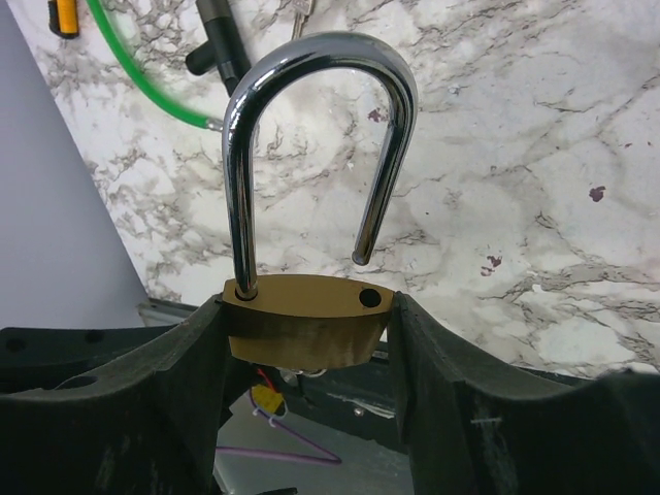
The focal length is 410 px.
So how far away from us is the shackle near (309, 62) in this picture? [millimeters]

77

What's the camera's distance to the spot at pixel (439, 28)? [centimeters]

24.3

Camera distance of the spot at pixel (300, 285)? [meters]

0.139

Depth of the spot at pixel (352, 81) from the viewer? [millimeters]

292

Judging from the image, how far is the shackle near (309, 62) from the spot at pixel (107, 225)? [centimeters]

72.1

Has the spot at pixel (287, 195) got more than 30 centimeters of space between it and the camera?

yes

